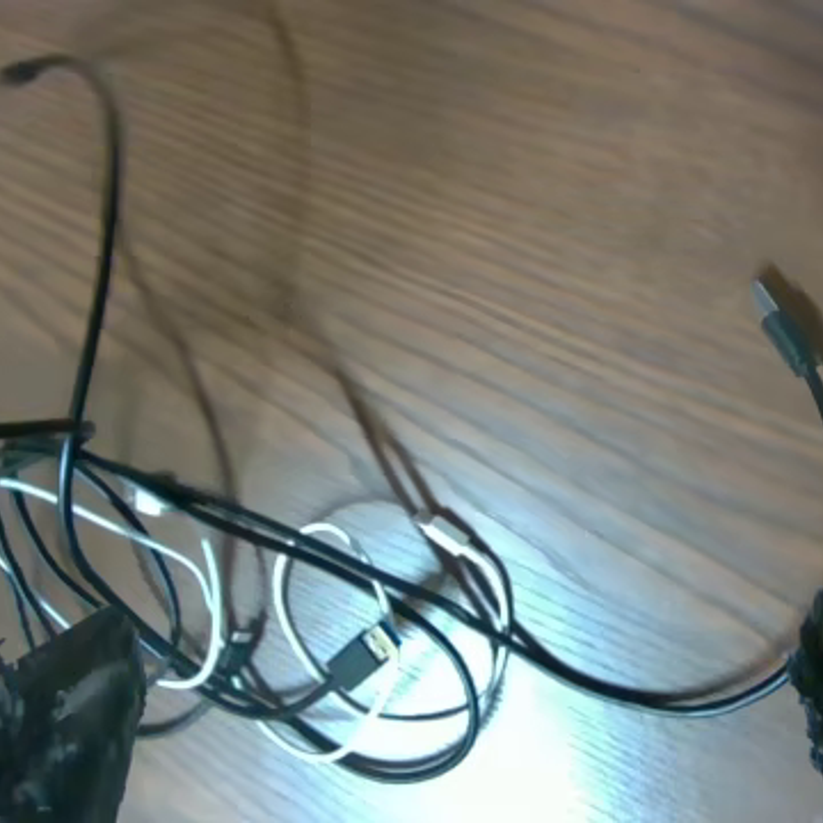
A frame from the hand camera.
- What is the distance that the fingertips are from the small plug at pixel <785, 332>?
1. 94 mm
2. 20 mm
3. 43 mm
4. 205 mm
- 4
